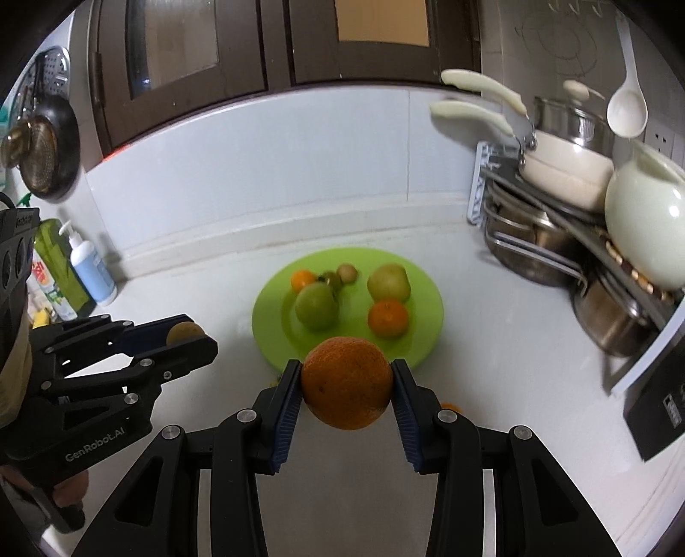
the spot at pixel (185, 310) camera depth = 0.340 metres
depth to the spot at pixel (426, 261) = 0.387 metres
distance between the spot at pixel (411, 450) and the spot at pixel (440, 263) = 0.346 metres
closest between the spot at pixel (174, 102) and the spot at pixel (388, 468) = the spot at pixel (388, 468)
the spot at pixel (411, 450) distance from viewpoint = 0.073 metres
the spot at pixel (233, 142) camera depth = 0.328 metres
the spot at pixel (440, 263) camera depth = 0.382 metres
